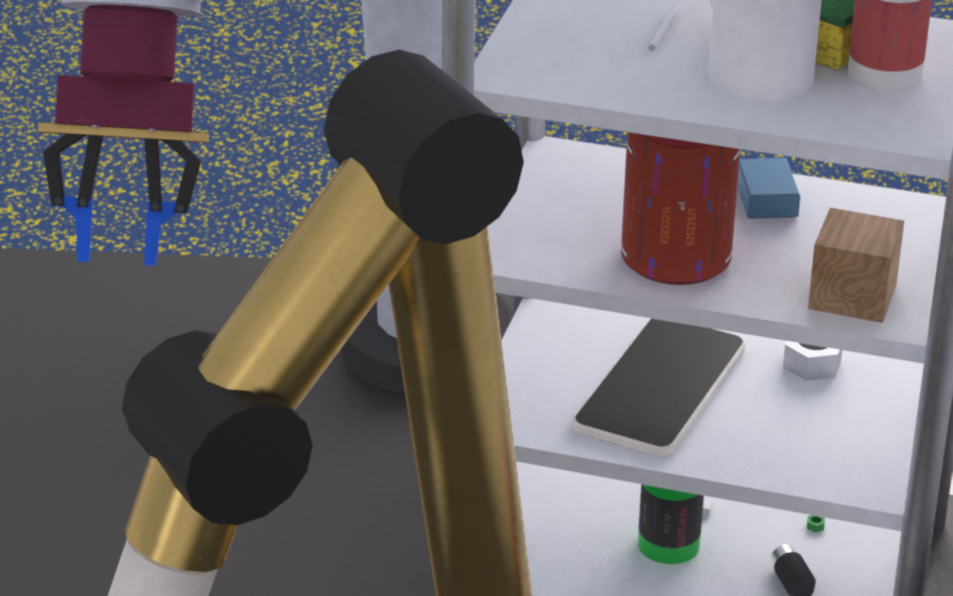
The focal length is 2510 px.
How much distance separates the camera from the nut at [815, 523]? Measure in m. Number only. 1.87
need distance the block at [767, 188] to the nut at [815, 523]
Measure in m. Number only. 0.29
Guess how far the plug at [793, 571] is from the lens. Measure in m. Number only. 1.80
